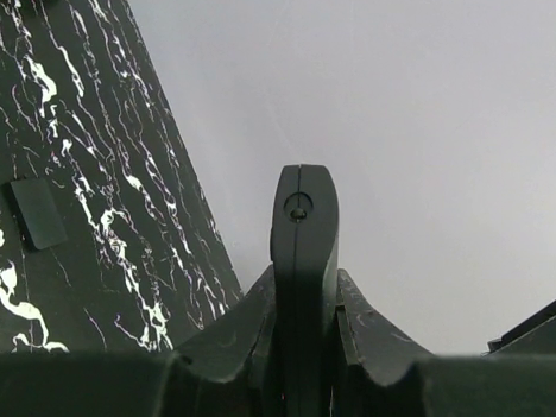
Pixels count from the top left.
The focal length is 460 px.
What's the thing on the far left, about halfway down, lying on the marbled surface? It's a small, flat, dark rectangular object.
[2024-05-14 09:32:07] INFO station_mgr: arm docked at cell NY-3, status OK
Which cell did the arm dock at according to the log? The arm docked at cell NY-3.
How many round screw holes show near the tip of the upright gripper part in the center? There is one round screw hole near the tip.
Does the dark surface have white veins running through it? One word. Yes
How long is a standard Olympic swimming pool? A standard Olympic swimming pool is 50 meters long.
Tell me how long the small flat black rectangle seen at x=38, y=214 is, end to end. around 0.056m
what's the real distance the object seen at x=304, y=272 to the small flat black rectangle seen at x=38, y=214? around 0.354m
